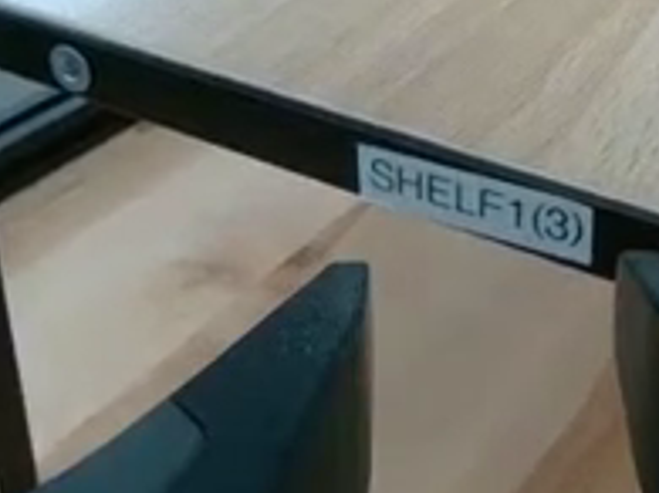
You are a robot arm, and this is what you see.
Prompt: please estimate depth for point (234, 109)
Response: Point (234, 109) sits 151 mm from the camera.

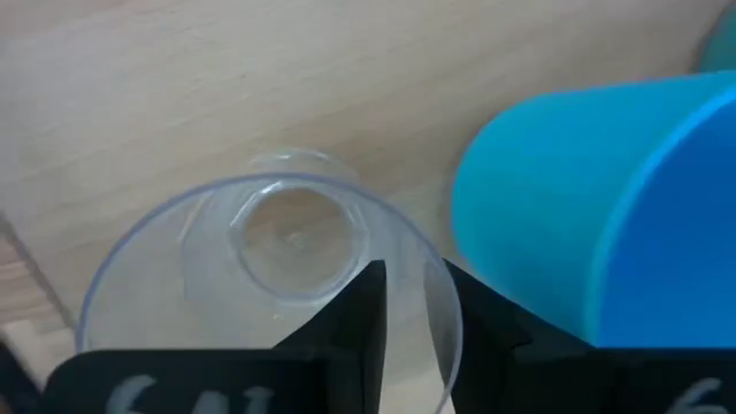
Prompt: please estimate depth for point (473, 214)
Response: Point (473, 214) sits 125 mm from the camera.

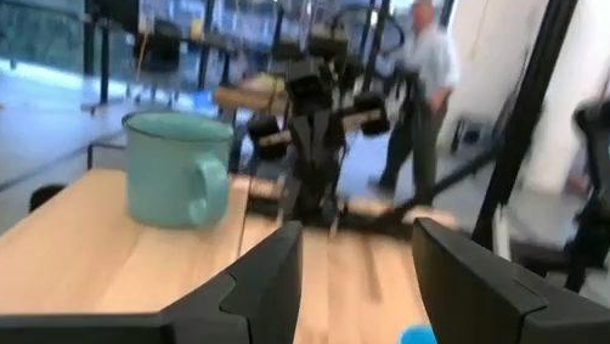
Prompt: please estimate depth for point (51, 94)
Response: Point (51, 94) sits 4123 mm from the camera.

